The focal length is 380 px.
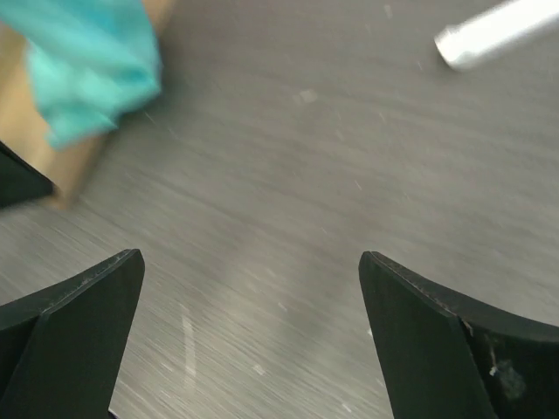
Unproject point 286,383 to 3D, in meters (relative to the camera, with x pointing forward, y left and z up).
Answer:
(0.321, -0.005, -0.149)

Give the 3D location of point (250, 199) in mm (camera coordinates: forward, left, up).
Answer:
(384, 30, 10)

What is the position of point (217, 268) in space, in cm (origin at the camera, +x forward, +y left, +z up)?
(37.2, 6.2, -5.9)

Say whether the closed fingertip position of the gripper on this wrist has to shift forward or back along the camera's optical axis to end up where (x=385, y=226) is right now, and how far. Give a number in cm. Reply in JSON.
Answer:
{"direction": "forward", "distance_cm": 18.8}

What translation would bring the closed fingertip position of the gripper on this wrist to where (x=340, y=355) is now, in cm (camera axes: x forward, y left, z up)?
(16.7, -6.3, -10.2)

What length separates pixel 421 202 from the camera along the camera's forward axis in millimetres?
334

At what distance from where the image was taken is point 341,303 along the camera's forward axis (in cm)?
32.8

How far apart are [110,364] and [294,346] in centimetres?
23.5

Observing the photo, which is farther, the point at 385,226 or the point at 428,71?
the point at 428,71

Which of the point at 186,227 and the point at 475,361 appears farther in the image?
the point at 186,227

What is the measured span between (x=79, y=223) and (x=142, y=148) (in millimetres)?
120

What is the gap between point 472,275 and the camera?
0.31m

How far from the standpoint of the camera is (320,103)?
1.289 ft

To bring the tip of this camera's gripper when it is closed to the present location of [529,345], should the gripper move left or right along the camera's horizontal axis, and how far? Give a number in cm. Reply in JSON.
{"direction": "right", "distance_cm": 5.1}

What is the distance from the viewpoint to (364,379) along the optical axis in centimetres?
30.6

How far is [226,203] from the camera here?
1.283 ft

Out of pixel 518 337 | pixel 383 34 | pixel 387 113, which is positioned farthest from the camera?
pixel 383 34

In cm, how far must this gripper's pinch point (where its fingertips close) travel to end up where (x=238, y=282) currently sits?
22.0

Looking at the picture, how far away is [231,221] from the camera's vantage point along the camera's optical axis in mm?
384

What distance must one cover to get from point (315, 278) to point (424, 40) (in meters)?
0.26

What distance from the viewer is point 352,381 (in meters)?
0.31

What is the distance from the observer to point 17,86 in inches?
21.52

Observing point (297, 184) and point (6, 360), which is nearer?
point (6, 360)

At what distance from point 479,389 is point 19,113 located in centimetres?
64.7

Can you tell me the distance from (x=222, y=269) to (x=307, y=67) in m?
0.23

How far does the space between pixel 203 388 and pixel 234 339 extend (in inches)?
2.12

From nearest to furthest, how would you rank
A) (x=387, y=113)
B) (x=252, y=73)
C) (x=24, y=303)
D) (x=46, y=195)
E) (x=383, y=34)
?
1. (x=24, y=303)
2. (x=46, y=195)
3. (x=387, y=113)
4. (x=383, y=34)
5. (x=252, y=73)
